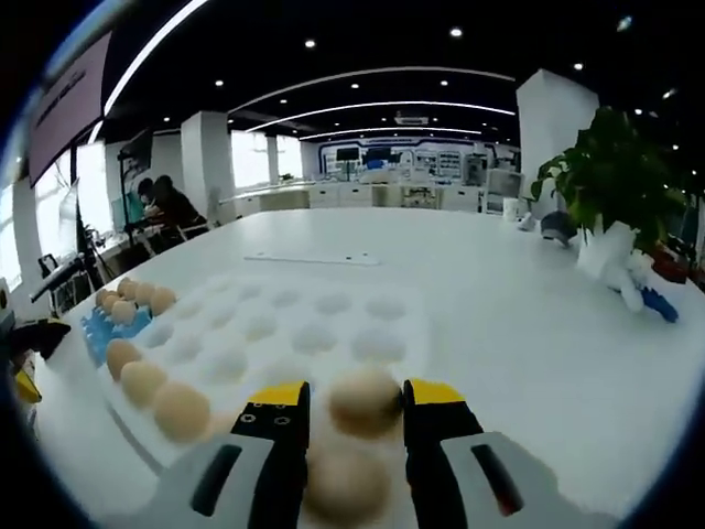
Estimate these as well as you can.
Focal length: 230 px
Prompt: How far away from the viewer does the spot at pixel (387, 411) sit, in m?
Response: 0.102

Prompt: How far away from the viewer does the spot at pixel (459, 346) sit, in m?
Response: 0.200

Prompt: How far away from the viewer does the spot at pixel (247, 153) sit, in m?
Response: 4.981

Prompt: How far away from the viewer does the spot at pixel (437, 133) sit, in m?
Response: 5.399

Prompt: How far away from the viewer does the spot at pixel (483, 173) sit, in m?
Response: 2.689

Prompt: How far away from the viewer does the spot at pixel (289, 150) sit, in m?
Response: 5.861

